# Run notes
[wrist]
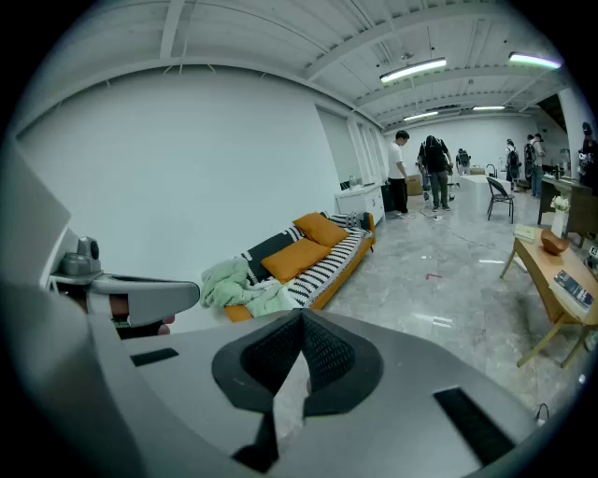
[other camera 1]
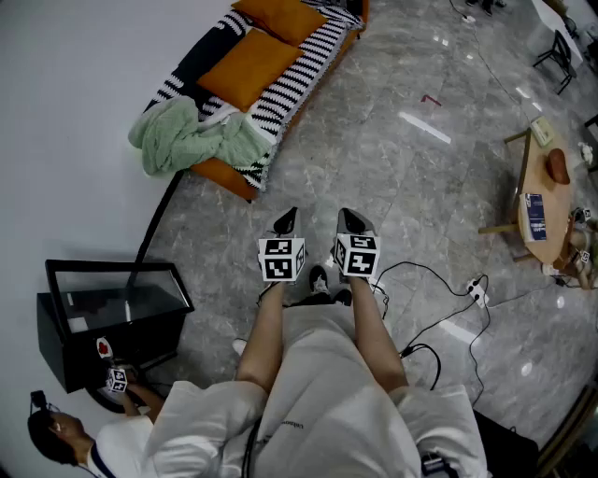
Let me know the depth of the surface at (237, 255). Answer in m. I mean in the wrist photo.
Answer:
Estimated at 1.2 m.
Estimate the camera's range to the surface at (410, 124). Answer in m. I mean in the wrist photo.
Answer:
It's about 3.4 m away.
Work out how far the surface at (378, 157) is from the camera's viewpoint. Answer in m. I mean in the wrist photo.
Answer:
Roughly 3.9 m from the viewpoint.
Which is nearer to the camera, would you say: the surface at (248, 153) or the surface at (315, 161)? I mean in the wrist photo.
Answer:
The surface at (248, 153) is closer.
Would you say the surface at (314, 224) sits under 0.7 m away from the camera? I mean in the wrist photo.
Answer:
No.
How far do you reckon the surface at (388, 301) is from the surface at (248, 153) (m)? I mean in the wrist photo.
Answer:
It's about 1.8 m.
